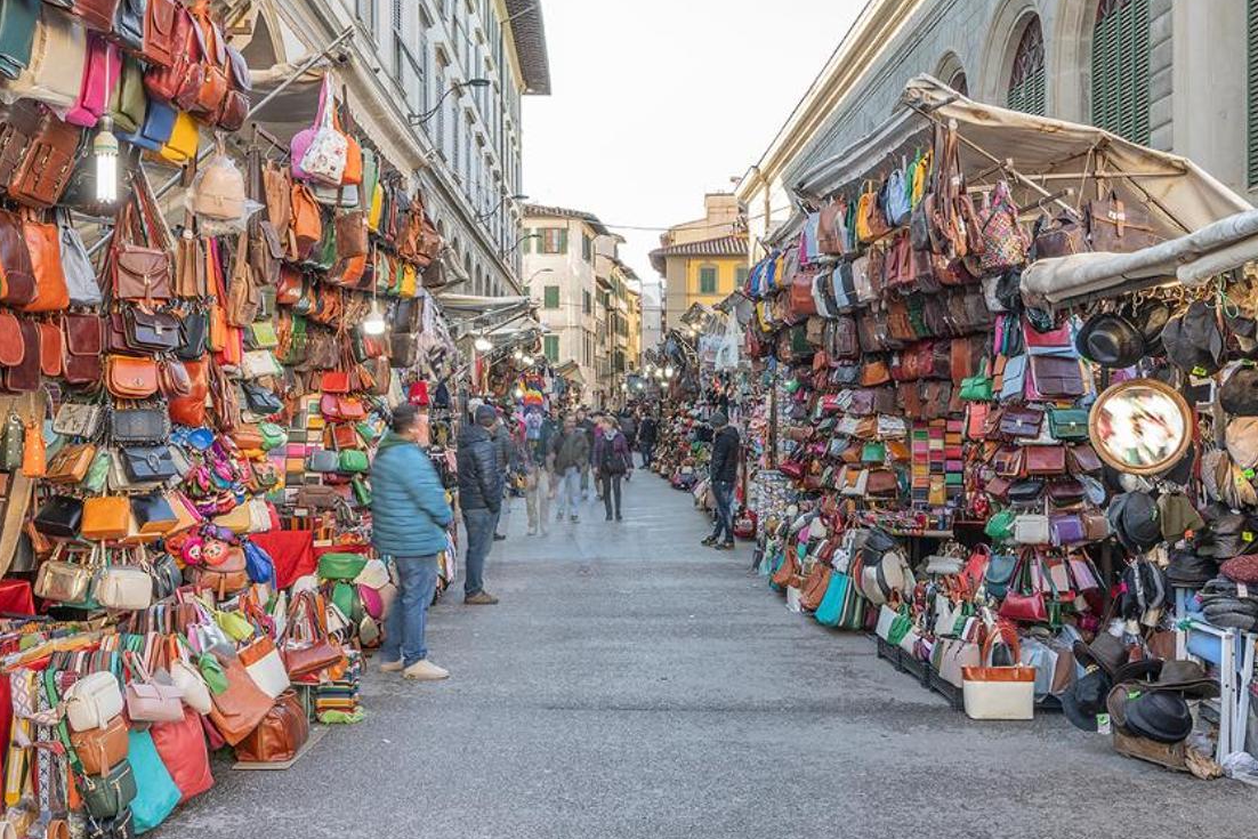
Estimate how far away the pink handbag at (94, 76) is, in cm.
550.0
